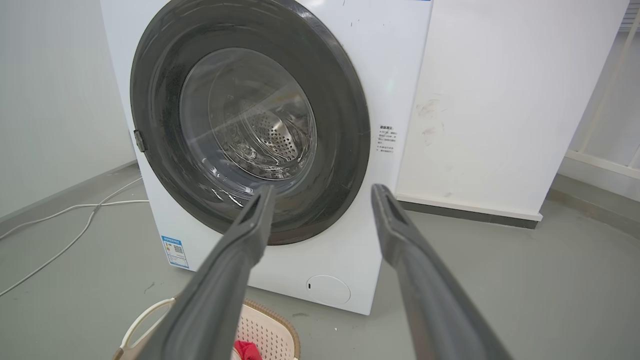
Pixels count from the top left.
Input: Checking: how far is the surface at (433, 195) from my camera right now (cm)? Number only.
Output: 106.4
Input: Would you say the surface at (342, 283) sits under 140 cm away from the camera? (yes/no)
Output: Yes
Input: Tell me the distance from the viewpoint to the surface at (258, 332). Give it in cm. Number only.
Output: 53.4
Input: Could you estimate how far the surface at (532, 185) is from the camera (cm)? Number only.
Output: 96.4
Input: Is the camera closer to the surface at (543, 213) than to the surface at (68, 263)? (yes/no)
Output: No
